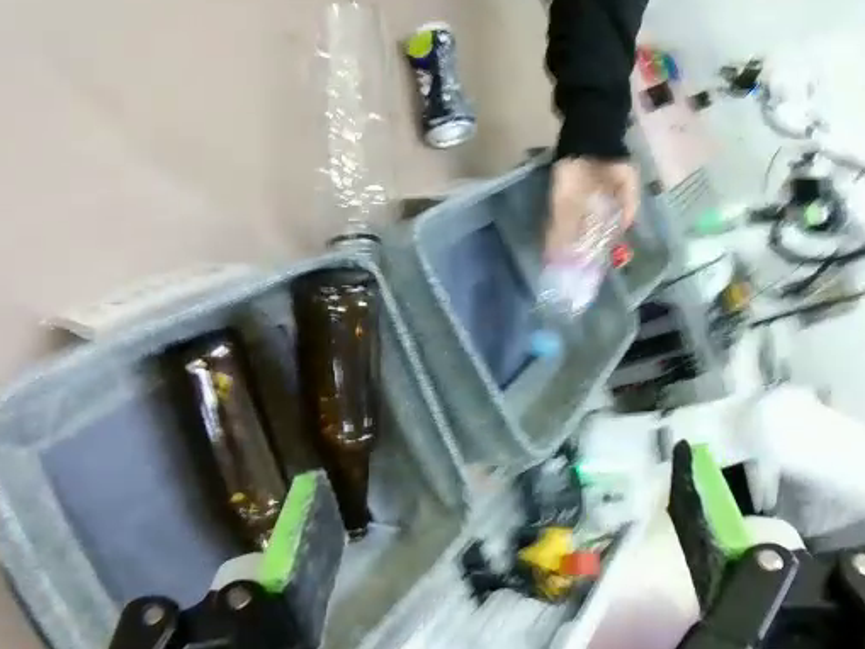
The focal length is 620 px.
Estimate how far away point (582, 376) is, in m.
0.64
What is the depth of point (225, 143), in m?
0.43
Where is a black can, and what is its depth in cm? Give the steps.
Pixel: (439, 85)
Edges: (417, 91), (460, 80)
Apparent size = sqrt((460 - 417)**2 + (91 - 80)**2) = 44 px
Real size ~ 4.8 cm
Depth = focal length * real size / apparent size = 620 * 4.8 / 44 = 67.6 cm
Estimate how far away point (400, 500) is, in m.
0.46
